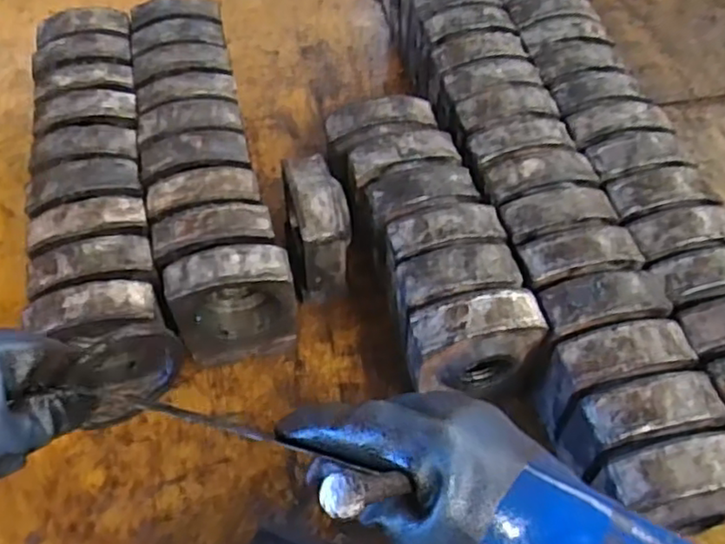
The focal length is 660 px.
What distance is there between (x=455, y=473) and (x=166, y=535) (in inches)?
25.63

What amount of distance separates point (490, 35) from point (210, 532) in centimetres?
91.9

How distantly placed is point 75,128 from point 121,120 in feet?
0.232

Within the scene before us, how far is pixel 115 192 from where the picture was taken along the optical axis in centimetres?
95.4

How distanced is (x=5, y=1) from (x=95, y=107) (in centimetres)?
73.4

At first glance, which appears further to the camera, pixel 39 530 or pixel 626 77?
pixel 626 77

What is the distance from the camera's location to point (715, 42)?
1.507 metres

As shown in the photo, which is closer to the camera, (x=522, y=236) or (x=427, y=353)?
(x=427, y=353)

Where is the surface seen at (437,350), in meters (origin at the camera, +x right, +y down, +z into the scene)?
(0.092, 0.096, 0.807)

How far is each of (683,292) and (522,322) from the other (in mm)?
231

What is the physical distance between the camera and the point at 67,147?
1011 millimetres

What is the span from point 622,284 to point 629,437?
213 mm

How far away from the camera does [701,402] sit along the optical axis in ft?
2.490

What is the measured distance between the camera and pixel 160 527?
2.752 feet

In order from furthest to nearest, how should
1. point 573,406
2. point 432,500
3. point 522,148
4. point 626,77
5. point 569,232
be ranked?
point 626,77
point 522,148
point 569,232
point 573,406
point 432,500

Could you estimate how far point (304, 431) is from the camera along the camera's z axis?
347mm

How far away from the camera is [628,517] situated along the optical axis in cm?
30.8

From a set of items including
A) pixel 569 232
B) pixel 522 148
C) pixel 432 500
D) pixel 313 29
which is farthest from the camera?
pixel 313 29

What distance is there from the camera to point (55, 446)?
90.2 cm

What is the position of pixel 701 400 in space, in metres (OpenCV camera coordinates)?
(0.394, 0.149, 0.761)

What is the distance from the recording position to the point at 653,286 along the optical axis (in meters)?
0.867

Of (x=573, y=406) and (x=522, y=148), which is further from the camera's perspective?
(x=522, y=148)

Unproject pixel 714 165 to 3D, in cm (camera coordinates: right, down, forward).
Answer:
(71.2, -21.5, 134.1)
